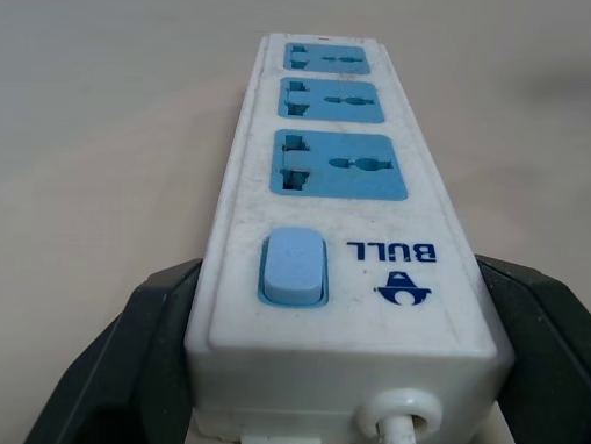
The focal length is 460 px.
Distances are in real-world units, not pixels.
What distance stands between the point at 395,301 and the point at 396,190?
0.123ft

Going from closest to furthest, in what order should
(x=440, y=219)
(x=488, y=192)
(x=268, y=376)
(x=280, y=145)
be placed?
(x=268, y=376) < (x=440, y=219) < (x=280, y=145) < (x=488, y=192)

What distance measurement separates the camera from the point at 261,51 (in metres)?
0.191

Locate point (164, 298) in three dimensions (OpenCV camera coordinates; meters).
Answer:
(-0.023, 0.013, 0.079)

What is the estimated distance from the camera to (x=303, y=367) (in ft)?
0.251

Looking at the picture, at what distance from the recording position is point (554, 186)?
185mm

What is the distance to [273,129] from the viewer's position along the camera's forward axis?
137 mm

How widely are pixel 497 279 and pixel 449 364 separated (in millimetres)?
22

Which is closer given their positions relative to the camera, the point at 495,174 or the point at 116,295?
the point at 116,295

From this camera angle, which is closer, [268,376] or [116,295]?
[268,376]

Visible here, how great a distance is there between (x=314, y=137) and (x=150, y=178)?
6.9 cm

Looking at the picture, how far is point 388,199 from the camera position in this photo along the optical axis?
10.9cm

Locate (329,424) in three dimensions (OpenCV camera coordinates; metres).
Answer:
(0.007, 0.039, 0.087)

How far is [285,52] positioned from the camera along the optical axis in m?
0.187

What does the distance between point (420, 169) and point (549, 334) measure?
61mm

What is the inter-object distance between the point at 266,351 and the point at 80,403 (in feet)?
0.093

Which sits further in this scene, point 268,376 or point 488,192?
point 488,192

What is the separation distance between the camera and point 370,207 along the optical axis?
10.6 centimetres

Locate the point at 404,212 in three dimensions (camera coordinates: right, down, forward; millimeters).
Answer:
(25, -2, 106)

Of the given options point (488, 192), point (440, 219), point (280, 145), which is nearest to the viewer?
point (440, 219)

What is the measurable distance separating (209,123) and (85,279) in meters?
0.100

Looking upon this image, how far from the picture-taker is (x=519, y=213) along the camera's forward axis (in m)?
0.168

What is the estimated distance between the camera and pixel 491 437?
0.314 feet
